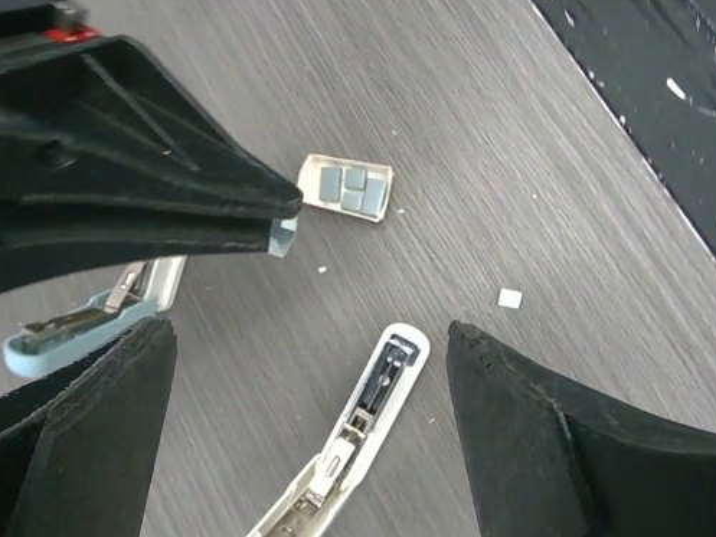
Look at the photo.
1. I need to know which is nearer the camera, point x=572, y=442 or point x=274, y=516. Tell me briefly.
The closer one is point x=572, y=442.
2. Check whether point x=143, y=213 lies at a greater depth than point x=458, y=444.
nope
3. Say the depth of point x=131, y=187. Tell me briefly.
Around 15.4 cm.
